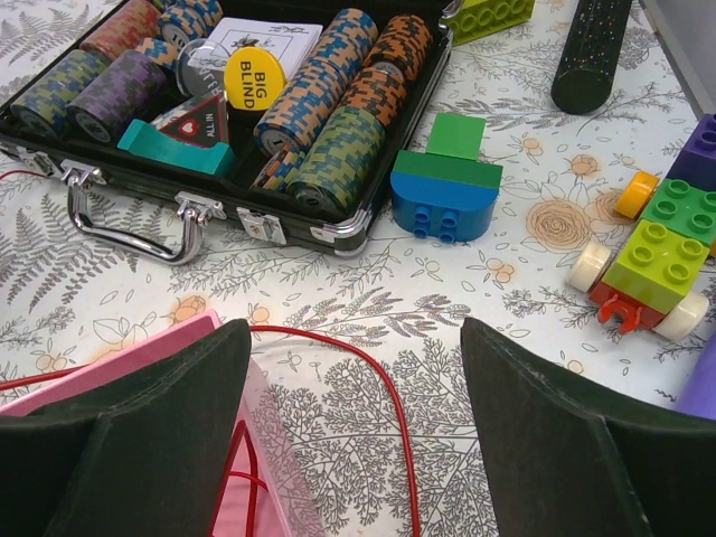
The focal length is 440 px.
the blue-green block at (445, 190) depth = 0.254m.
camera-to-surface at (394, 124) distance = 0.288m.
the surface at (450, 36) z distance from camera = 0.325m.
the surface at (465, 93) vs the surface at (208, 515) depth delta = 0.233m.
d(the blue-green block at (445, 190), the surface at (208, 515)) = 0.201m.
depth reading for the surface at (128, 258) = 0.288m.
closest between the surface at (503, 444) and the surface at (418, 247) = The surface at (503, 444).
